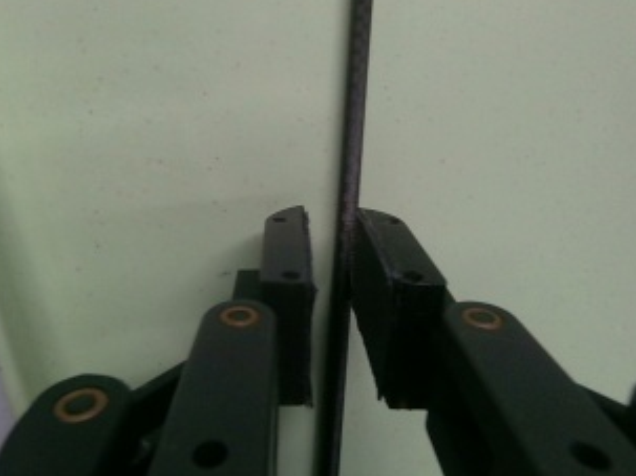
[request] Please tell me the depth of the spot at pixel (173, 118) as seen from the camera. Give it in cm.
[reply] 10.2
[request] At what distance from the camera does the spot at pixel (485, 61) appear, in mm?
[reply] 146
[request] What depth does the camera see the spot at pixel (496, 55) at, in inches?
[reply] 5.8
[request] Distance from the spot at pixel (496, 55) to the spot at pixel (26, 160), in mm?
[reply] 137
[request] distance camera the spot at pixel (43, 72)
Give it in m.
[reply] 0.091
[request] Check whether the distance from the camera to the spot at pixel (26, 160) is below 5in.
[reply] yes
